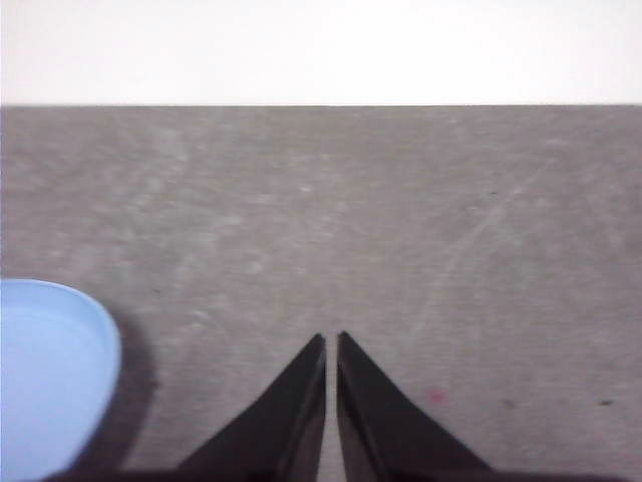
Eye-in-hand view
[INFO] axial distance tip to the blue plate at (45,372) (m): 0.11
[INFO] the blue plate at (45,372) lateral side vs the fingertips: left
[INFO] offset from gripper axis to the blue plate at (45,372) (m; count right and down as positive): -0.16, 0.09
